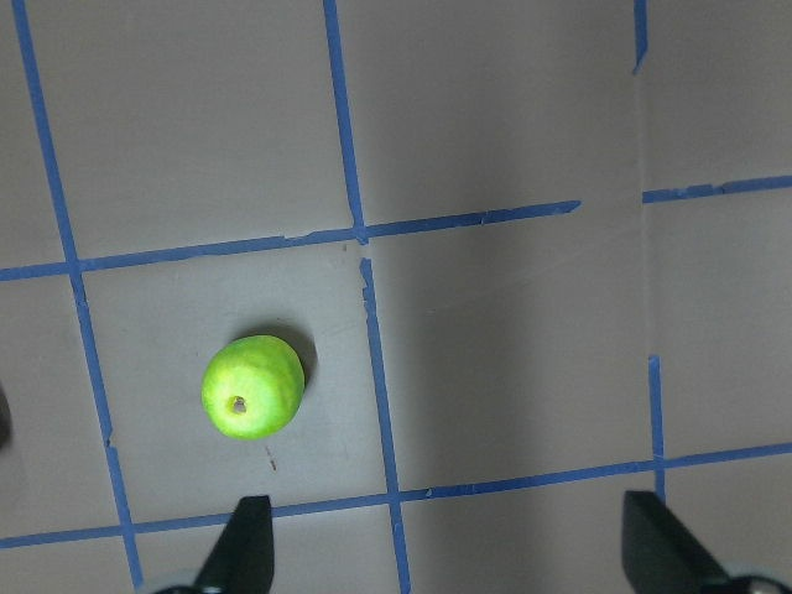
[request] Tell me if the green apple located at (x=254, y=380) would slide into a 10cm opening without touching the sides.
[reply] yes
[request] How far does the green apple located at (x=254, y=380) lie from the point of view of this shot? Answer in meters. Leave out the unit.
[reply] 0.430
